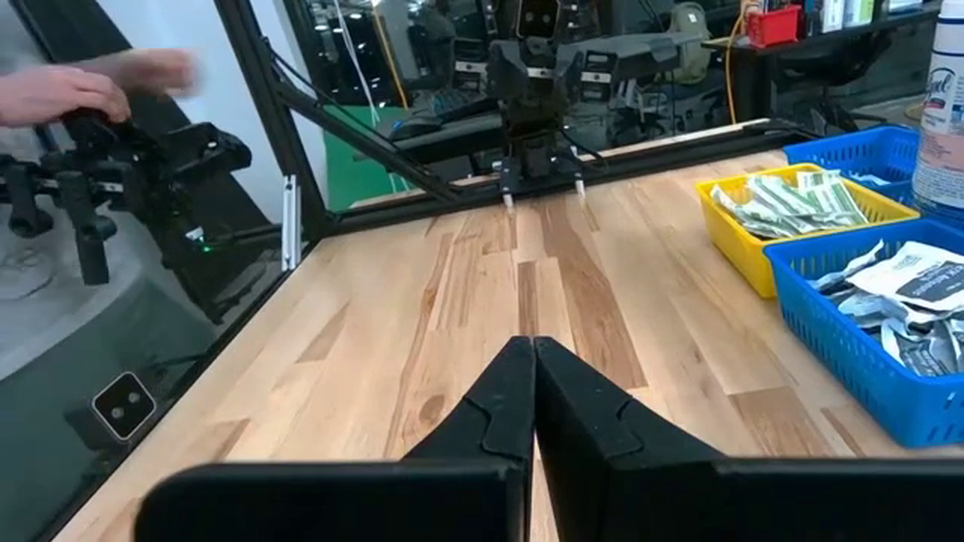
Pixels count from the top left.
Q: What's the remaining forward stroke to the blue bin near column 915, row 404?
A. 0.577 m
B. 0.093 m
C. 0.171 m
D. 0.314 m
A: B
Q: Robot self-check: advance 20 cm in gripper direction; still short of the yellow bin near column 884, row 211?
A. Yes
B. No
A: A
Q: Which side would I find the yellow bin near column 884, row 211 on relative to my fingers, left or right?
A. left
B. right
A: B
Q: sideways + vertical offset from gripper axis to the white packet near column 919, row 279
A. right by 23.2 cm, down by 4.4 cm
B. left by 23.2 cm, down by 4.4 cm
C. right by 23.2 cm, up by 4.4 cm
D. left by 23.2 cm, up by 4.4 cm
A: A
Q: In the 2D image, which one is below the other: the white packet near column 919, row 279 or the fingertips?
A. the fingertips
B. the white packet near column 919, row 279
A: A
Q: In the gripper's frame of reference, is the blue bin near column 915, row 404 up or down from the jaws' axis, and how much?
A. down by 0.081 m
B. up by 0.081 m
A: A
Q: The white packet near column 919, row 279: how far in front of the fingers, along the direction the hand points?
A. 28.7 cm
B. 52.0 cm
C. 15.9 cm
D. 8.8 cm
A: C
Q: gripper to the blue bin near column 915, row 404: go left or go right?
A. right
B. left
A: A
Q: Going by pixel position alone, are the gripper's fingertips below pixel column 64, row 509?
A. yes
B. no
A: B
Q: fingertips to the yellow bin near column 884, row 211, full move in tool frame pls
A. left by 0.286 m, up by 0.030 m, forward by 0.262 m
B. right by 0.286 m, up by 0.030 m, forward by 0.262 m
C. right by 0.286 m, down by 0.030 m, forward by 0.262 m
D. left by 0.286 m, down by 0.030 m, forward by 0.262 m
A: C
